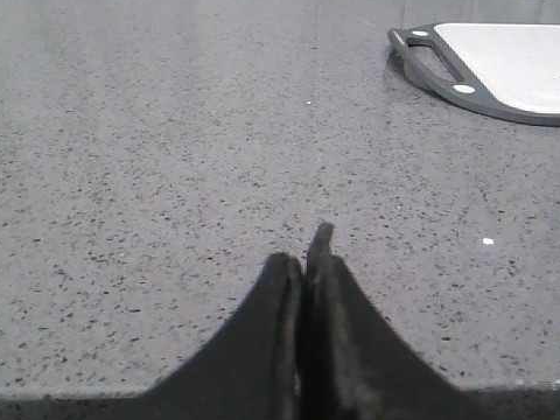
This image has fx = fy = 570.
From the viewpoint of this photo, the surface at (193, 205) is 10.9 inches away.
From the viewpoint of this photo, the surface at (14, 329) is 8.2 inches away.
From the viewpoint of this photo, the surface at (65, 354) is 7.9 inches away.
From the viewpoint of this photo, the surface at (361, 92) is 16.2 inches away.
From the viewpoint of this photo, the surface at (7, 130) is 13.6 inches away.
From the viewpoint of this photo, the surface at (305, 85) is 16.6 inches away.
